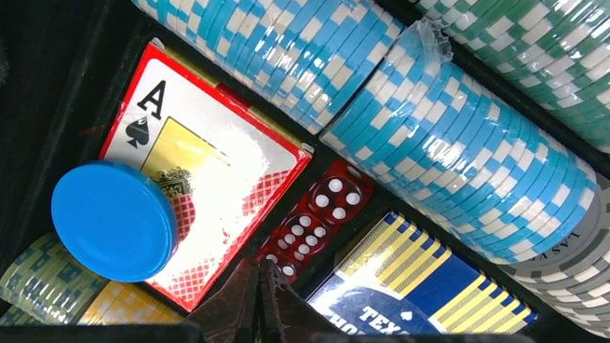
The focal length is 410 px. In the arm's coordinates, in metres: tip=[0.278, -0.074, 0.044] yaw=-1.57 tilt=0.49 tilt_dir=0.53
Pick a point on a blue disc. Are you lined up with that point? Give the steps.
Blue disc: at (115, 221)
Going straight down, the gripper lands at: (266, 254)
Offset right in the image ≈ -0.053 m
Offset up in the image ≈ 0.016 m
Image right, in the arm's axes = (cos(yaw), sin(yaw)) = (cos(-1.57), sin(-1.57)) = (0.001, -1.000)
Image up, in the arm's axes = (-sin(yaw), cos(yaw)) = (1.000, 0.001)
Move = offset right * image right + offset up * image up = -0.053 * (0.001, -1.000) + 0.016 * (1.000, 0.001) = (0.016, 0.053) m
New position = tip + move = (0.278, -0.074) + (0.016, 0.053) = (0.294, -0.021) m
Distance to move = sqrt(0.016^2 + 0.053^2) = 0.055 m
Lined up (within 0.02 m)? 0.055 >= 0.02, so no
